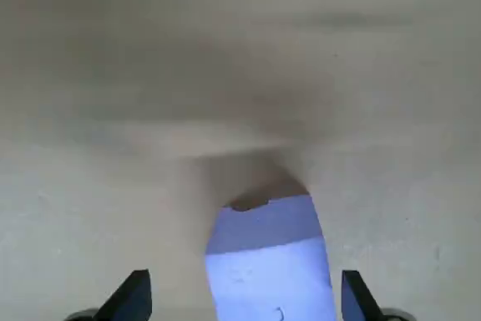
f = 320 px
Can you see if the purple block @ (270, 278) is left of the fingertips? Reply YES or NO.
NO

